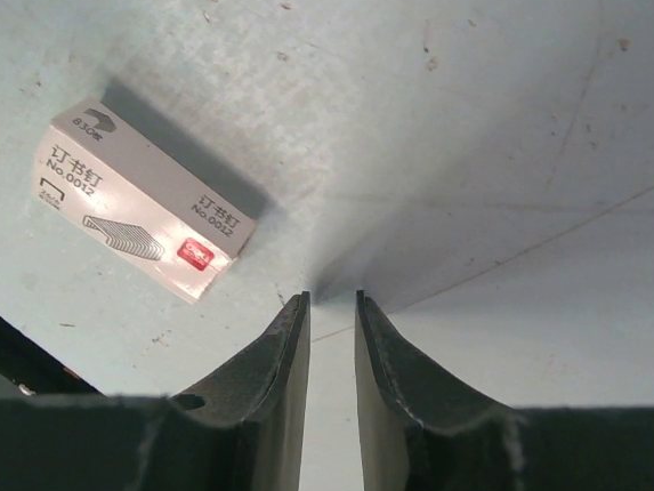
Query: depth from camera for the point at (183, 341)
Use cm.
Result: 18.3 cm.
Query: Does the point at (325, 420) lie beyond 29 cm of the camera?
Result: No.
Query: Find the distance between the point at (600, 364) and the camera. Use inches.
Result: 5.6 in.
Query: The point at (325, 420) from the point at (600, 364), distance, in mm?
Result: 100 mm.
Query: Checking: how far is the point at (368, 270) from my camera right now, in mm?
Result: 143 mm.
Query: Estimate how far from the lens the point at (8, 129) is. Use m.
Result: 0.143 m.
